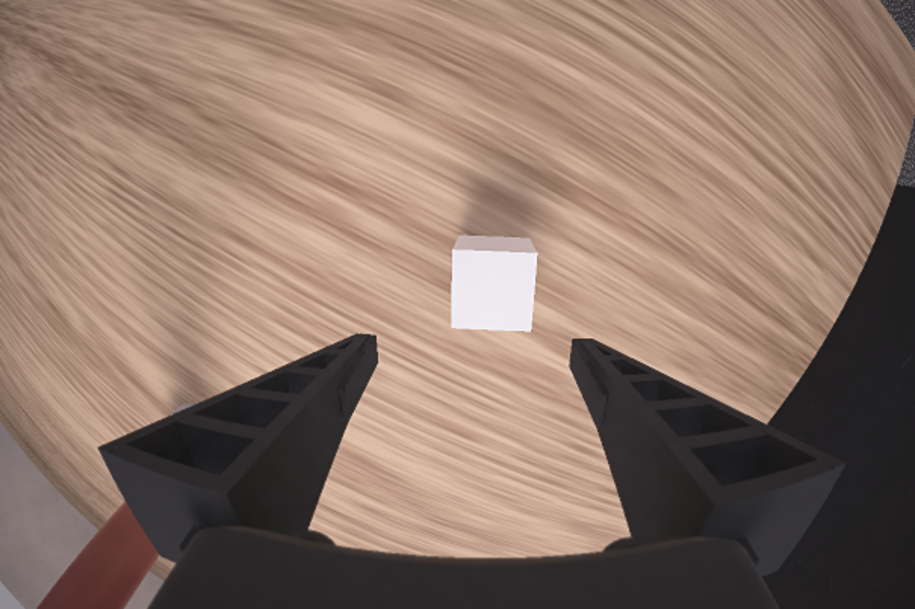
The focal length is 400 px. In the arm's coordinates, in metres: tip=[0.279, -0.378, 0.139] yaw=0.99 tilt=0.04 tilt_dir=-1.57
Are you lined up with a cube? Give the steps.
Cube: at (493, 283)
Going straight down, the gripper lands at: (480, 286)
Gap right in the picture ≈ 0.006 m
Gap up in the picture ≈ 0.002 m
Picture right, in the arm's axes = (cos(yaw), sin(yaw)) = (cos(0.99), sin(0.99)) = (0.549, 0.836)
Picture up, in the arm's axes = (-sin(yaw), cos(yaw)) = (-0.836, 0.549)
Move = gap right * picture right + gap up * picture up = 0.006 * (0.549, 0.836) + 0.002 * (-0.836, 0.549) = (0.002, 0.006) m
Target = tip + move = (0.279, -0.378) + (0.002, 0.006) = (0.281, -0.372) m
Distance to move = sqrt(0.002^2 + 0.006^2) = 0.006 m
Lined up (within 0.02 m)? 0.006 < 0.02, so yes
